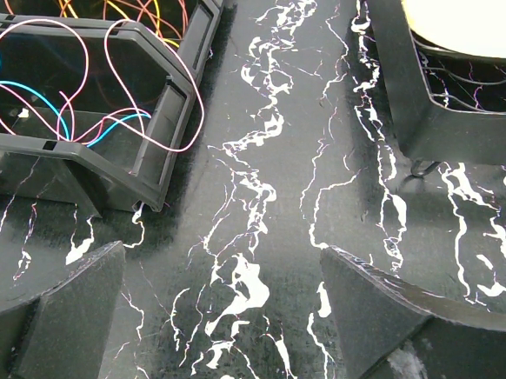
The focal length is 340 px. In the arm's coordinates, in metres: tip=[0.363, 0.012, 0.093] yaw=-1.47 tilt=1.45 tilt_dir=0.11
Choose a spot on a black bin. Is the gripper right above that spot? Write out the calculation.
Black bin: at (120, 186)
Going straight down, the gripper lands at: (230, 312)
Error right in the picture ≈ -0.070 m
Error up in the picture ≈ 0.065 m
Picture right, in the arm's axes = (cos(yaw), sin(yaw)) = (cos(-1.47), sin(-1.47)) = (0.101, -0.995)
Picture up, in the arm's axes = (-sin(yaw), cos(yaw)) = (0.995, 0.101)
Move = error right × picture right + error up × picture up = -0.070 × (0.101, -0.995) + 0.065 × (0.995, 0.101) = (0.058, 0.076) m
Target = tip + move = (0.363, 0.012) + (0.058, 0.076) = (0.421, 0.088) m
Distance to move = √(0.058² + 0.076²) = 0.096 m
Lined up (within 0.02 m)? 0.096 ≥ 0.02, so no
